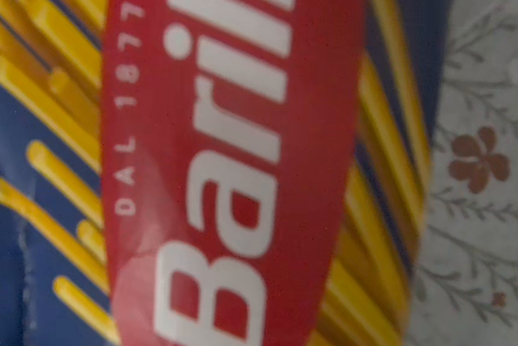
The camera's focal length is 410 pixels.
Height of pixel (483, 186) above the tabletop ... 0.0 cm
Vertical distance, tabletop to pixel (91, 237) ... 3.5 cm
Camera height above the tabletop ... 9.1 cm
